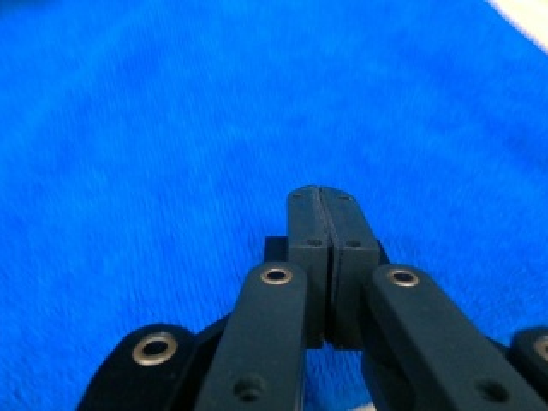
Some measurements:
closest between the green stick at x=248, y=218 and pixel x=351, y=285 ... no green stick in this image
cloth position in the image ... x=137, y=129
